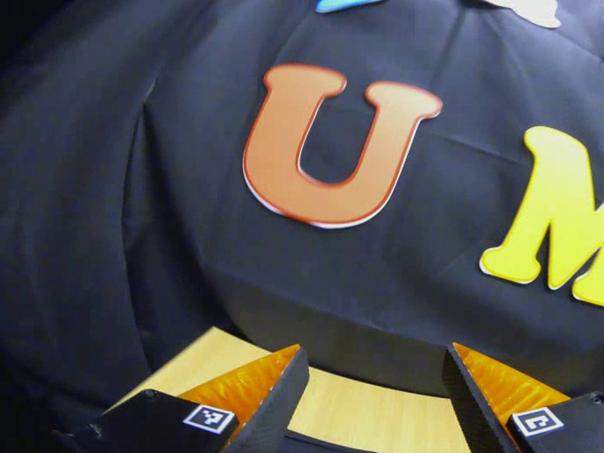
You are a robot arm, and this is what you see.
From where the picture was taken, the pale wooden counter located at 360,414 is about 38.6 cm away.
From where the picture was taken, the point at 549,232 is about 30.1 cm away.
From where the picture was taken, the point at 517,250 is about 32.7 cm away.
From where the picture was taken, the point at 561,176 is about 28.3 cm away.
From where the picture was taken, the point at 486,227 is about 34.5 cm away.
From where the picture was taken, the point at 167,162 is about 51.9 cm away.
